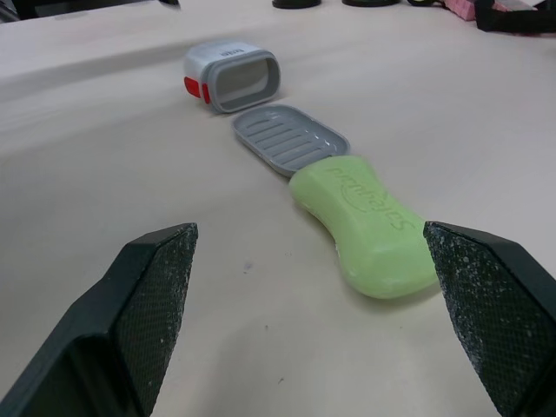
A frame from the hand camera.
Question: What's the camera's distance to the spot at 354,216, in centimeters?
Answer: 15.2 centimeters

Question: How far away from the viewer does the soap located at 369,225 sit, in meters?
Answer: 0.148 meters

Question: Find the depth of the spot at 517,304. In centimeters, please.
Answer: 6.4 centimeters

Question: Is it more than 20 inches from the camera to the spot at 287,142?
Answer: no

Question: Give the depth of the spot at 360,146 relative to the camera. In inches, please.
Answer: 9.2 inches

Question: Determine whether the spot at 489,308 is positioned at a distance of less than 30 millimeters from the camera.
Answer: no

